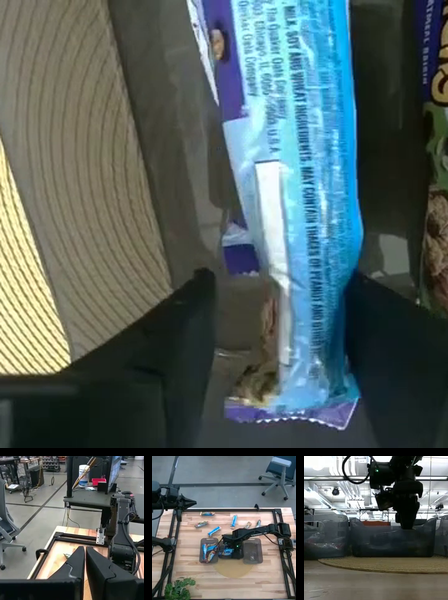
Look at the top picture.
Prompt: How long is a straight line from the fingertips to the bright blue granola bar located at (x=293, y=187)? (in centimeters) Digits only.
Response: 3.5

